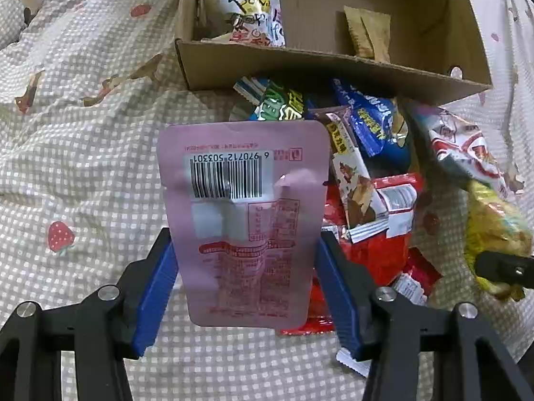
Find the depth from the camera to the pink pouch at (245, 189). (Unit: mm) 99 mm
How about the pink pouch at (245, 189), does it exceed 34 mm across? Yes
